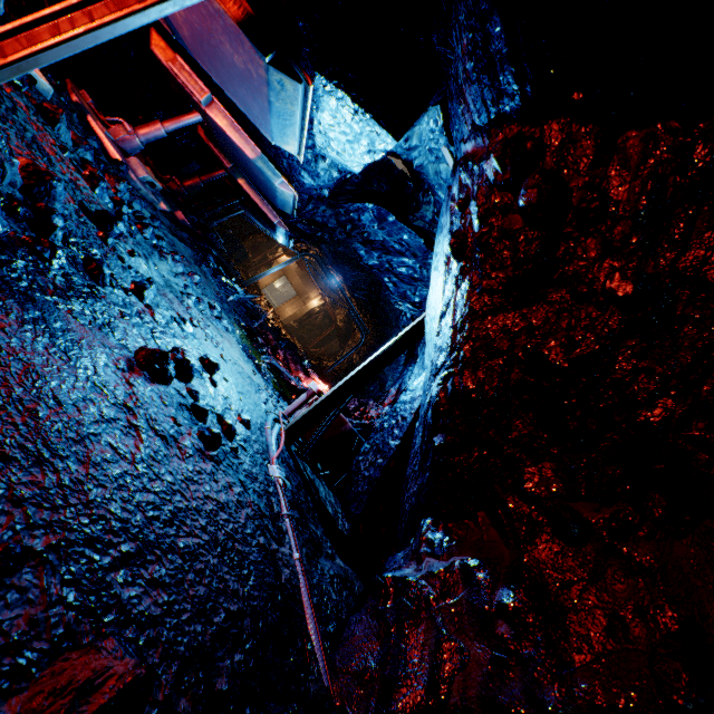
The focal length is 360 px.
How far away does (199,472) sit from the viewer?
2.13 m

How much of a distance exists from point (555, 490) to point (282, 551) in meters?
1.81

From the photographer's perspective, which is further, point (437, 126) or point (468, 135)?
point (437, 126)

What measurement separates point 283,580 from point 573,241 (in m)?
2.69

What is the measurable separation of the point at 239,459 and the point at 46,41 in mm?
3194

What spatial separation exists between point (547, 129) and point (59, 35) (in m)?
3.28

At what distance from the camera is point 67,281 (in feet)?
6.88

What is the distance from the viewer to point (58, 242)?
86.8 inches

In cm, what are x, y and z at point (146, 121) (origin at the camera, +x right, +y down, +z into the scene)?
(-560, -628, 951)

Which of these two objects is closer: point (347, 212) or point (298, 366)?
point (347, 212)

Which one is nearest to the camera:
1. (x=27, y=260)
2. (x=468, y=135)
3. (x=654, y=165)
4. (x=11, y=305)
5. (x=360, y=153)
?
(x=11, y=305)

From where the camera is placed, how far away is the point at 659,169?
1.71 meters

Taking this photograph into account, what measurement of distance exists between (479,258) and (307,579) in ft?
8.33

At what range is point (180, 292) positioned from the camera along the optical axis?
15.0ft

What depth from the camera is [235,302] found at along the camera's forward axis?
922 centimetres

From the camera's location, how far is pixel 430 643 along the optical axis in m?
1.90

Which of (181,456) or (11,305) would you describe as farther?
(181,456)

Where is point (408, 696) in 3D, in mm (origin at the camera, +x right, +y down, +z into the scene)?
(249, 1634, 1717)

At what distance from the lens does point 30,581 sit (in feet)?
3.20

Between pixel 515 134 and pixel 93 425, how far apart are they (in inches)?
113

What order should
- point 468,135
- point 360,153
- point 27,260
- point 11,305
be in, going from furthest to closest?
point 360,153 > point 468,135 > point 27,260 > point 11,305

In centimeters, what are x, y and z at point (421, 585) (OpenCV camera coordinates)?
(38, 136, 212)

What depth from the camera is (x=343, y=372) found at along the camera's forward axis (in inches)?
686
